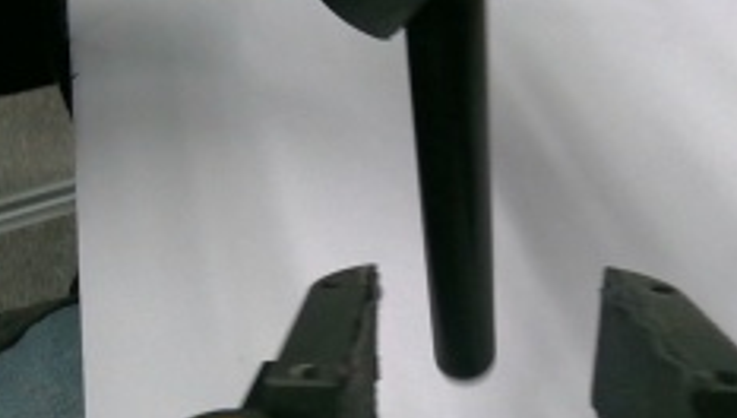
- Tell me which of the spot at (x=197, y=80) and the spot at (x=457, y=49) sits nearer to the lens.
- In the comparison between the spot at (x=197, y=80) and the spot at (x=457, y=49), the closer to the camera is the spot at (x=457, y=49).
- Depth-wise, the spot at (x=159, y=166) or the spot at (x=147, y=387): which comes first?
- In this photo, of the spot at (x=159, y=166) and the spot at (x=147, y=387), the one closer to the camera is the spot at (x=147, y=387).
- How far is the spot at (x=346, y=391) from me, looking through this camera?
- The spot at (x=346, y=391) is at a depth of 7.4 centimeters.
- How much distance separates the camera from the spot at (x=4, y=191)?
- In camera coordinates, the spot at (x=4, y=191) has a depth of 117.4 centimeters.
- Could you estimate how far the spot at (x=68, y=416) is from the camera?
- Looking through the camera, the spot at (x=68, y=416) is about 30.0 centimeters away.
